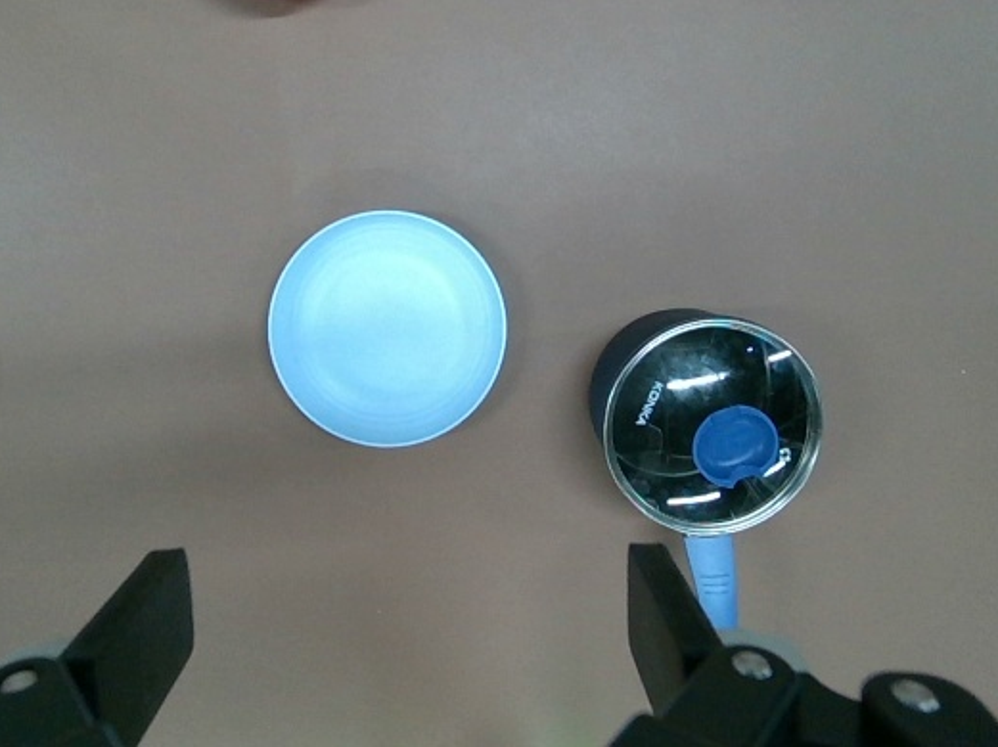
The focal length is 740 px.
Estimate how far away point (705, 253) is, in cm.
64.2
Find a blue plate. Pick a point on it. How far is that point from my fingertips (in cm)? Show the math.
Where the fingertips would meet: at (410, 560), depth: about 16.4 cm
Blue plate: at (387, 305), depth: about 64.2 cm
Ahead = object depth - fingertip depth = 64.2 - 16.4 = 47.8 cm
Right of the fingertips: about -5.0 cm
Down from the fingertips: about -4.7 cm
Distance = sqrt(ahead^2 + right^2 + down^2) = sqrt(47.8^2 + (-5.0)^2 + (-4.7)^2) = 48.3 cm
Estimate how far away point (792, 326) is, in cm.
65.0
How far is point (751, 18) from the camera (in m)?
0.62
